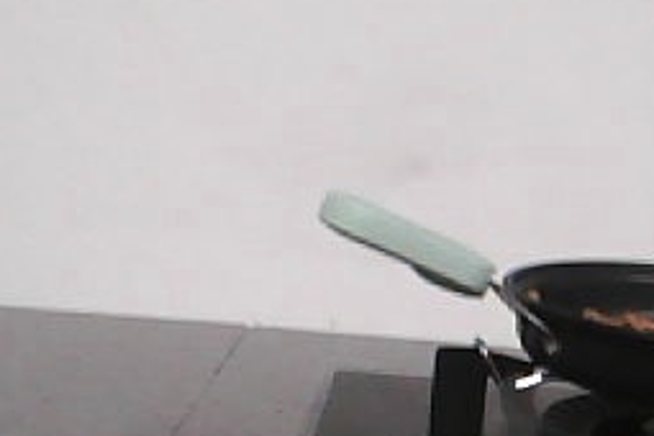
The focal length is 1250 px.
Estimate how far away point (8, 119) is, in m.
0.73
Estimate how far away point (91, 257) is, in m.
0.74
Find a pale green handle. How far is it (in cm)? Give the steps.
Location: (444, 260)
Edge pixels: (323, 200), (490, 284)
Size in the image = sqrt((490 - 323)**2 + (284 - 200)**2) = 187 px
Actual size ~ 6.3 cm
Depth = focal length * actual size / size in the image = 1250 * 6.3 / 187 = 42.1 cm
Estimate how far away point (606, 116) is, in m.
0.73
